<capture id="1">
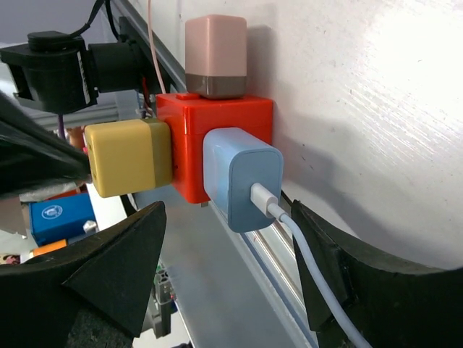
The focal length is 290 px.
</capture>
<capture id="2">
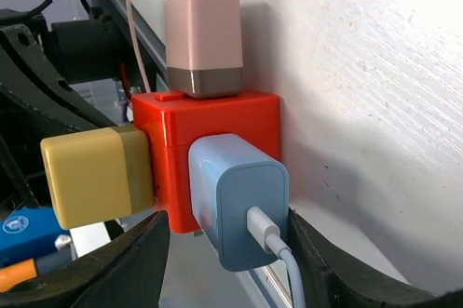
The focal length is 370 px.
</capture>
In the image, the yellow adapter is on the left.
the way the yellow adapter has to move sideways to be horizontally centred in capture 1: right.
